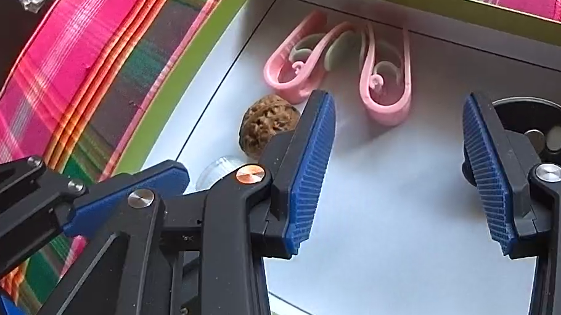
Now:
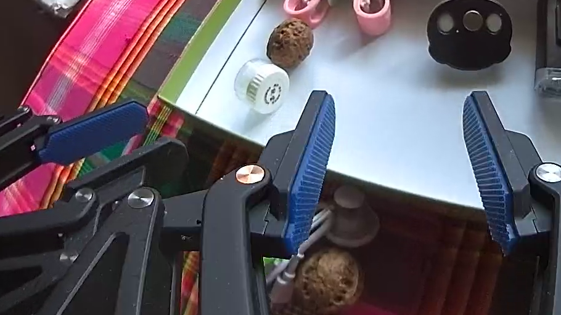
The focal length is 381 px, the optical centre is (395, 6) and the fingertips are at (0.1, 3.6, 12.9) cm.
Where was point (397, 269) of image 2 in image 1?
out of view
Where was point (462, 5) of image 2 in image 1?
[516, 114]
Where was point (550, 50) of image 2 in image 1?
out of view
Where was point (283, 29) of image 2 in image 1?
[261, 117]
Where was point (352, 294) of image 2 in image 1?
out of view
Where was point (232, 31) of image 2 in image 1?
[203, 84]
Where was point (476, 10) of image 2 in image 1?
[537, 128]
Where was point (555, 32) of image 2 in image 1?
out of view
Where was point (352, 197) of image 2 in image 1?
out of view
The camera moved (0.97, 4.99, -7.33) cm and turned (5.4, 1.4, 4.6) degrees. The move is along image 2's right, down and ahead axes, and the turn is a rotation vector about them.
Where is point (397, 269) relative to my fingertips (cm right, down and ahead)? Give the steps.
In image 1: out of view, so can't triangulate
Depth ≈ 14.1 cm
Right of the camera ≈ 0.1 cm
Down from the camera ≈ 11.8 cm
From the fingertips = (right, down, depth) − fingertips = (0.1, 11.8, 14.1) − (0.1, 3.6, 12.9) = (0.0, 8.2, 1.2) cm
Between the fingers? no
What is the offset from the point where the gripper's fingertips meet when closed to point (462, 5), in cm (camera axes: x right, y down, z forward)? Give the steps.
In image 1: (516, 114)
Lens distortion: small
Corrected for the turn = (516, 114) rotated by (-5.4, -1.4, -4.6) degrees = (519, 143)
Shift in y = 143 − 5 = 138 px
Pixels from centre = 143 − 6 = 137 px
Depth = (focal length × move down − pixels from centre × move ahead) / shift = (381 × 4.99 − 137 × (-7.33)) / 138 = (1901.19 − (-1004.21)) / 138 = 2905.4 / 138 = 21.1 cm
Right of the camera = (x − centre x) × depth / focal length = (462 − 395) × 21.1 / 381 = 3.7 cm
Down from the camera = (y − centre y) × depth / focal length = (5 − 6) × 21.1 / 381 = -0.1 cm
From the fingertips = (right, down, depth) − fingertips = (3.7, -0.1, 21.1) − (0.1, 3.6, 12.9) = (3.6, -3.7, 8.2) cm
Between the fingers? no
